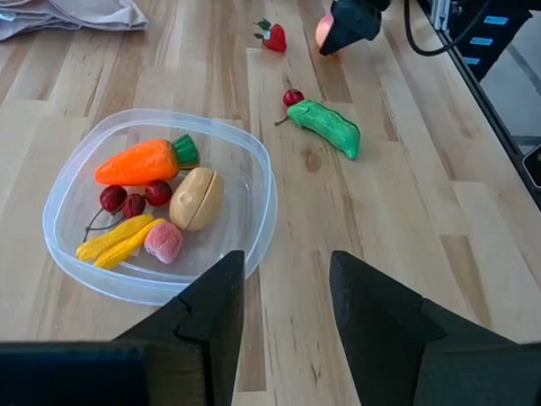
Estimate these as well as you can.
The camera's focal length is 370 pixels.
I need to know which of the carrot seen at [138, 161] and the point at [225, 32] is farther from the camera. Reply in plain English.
The farther one is the point at [225, 32].
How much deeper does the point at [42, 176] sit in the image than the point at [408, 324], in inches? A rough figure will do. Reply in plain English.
About 11 inches.
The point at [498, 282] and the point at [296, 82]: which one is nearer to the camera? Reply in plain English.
The point at [498, 282], it seems.
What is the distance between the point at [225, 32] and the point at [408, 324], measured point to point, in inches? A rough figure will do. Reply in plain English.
About 21 inches apart.
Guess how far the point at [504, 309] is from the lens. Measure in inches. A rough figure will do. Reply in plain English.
Estimated at 13 inches.
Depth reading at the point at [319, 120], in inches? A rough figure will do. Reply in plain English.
Around 16 inches.
